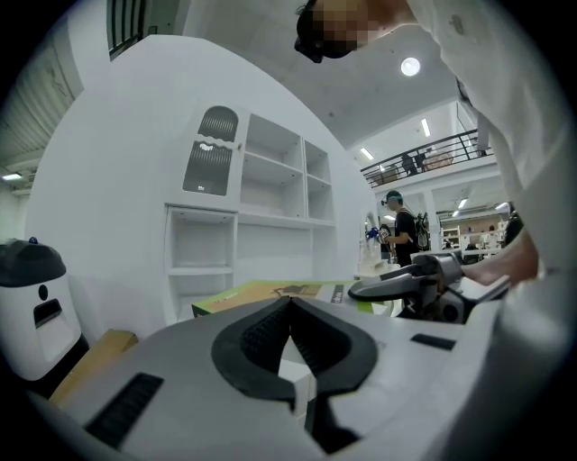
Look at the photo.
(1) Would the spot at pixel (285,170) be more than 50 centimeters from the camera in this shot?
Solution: yes
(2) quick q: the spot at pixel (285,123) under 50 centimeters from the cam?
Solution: no
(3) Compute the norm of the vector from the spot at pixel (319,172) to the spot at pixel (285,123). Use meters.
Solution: 0.627 meters
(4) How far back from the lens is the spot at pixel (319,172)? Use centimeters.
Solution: 109.7 centimeters
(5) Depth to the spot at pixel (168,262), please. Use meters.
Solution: 0.400 meters
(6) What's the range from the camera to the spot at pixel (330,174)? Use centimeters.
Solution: 102.3 centimeters
